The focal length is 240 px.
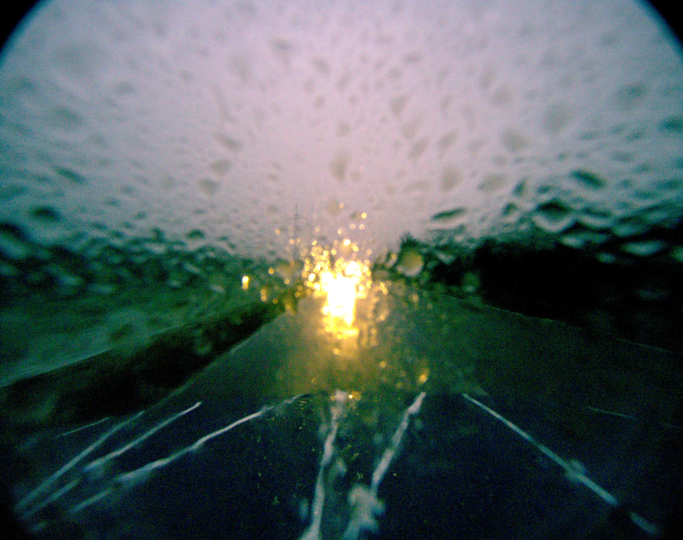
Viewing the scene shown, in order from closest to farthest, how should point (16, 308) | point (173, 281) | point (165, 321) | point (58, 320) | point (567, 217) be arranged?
point (567, 217) < point (165, 321) < point (58, 320) < point (16, 308) < point (173, 281)

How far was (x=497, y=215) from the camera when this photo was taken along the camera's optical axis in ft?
56.1

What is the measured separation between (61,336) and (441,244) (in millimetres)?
37571

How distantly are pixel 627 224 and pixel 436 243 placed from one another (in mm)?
24070

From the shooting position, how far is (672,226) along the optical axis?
880 cm

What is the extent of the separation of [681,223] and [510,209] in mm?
8296

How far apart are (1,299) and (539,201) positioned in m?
96.2

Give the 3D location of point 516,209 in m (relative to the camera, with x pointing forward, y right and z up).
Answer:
(16.43, 11.91, 4.33)

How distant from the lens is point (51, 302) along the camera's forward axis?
144 ft

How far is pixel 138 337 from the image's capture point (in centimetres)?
1696

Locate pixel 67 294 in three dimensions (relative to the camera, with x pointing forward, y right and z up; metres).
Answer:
(63.33, -72.66, -5.62)

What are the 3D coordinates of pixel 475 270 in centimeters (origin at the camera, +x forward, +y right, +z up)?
(1982, 1095, 16)

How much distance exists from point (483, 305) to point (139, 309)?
1516 inches

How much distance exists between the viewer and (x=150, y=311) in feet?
94.4

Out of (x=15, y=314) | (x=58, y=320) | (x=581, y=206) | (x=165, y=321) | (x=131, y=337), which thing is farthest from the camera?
(x=15, y=314)

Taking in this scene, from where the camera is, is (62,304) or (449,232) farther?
(62,304)

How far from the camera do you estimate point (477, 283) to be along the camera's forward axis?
19.7 m

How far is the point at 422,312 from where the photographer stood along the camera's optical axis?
8.87 metres

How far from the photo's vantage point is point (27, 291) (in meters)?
67.4

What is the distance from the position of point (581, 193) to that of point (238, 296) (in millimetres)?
45305

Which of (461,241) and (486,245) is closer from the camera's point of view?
(486,245)

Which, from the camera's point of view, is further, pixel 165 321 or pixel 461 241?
pixel 461 241

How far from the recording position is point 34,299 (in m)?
52.4
